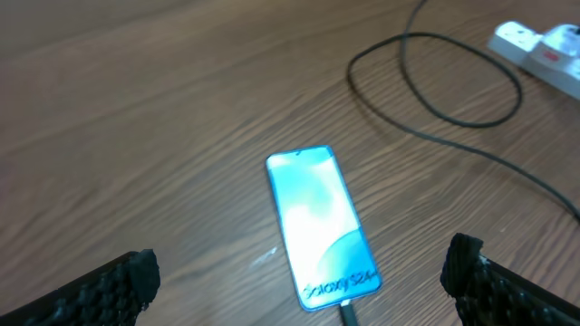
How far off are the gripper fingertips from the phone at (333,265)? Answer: Approximately 186 millimetres.
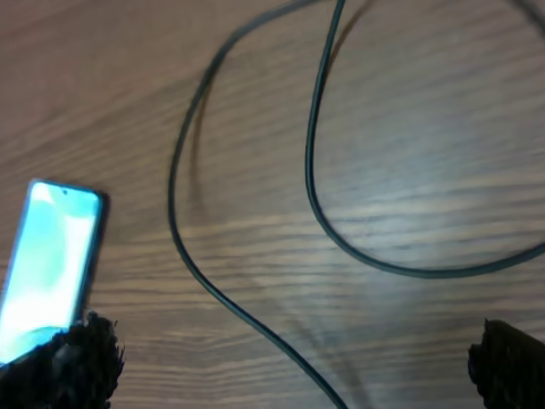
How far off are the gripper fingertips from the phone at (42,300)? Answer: Approximately 271 millimetres.
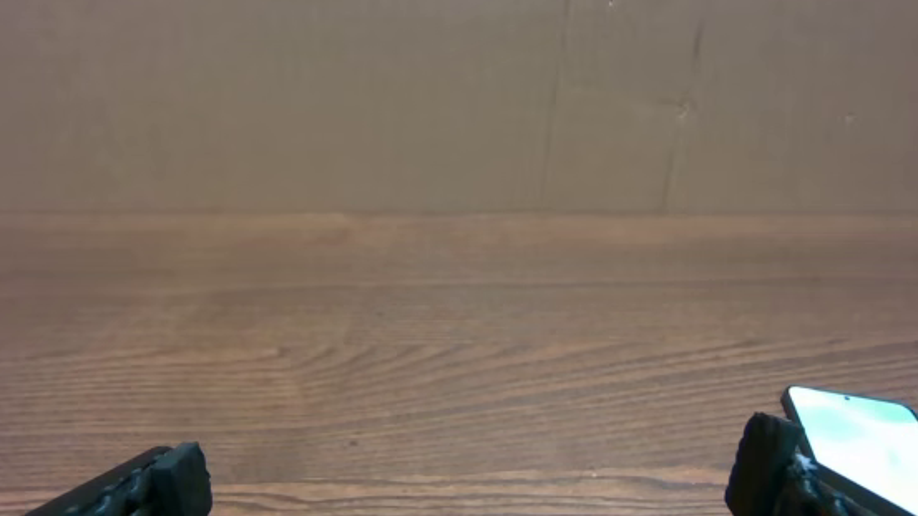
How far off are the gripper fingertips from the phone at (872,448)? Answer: Approximately 340 millimetres.
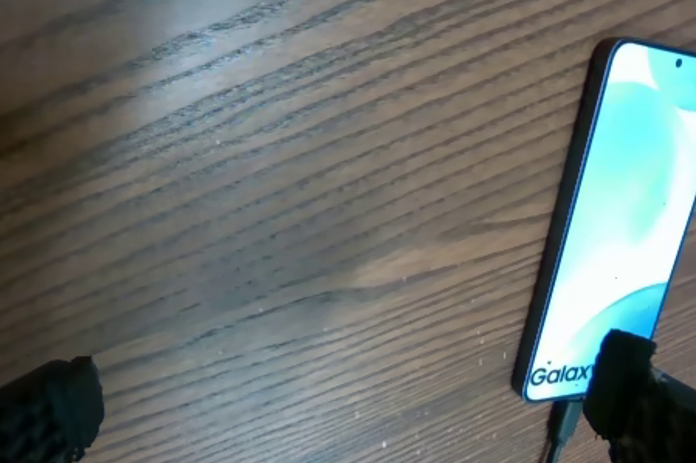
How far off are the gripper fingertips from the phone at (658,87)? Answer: Approximately 186 millimetres.
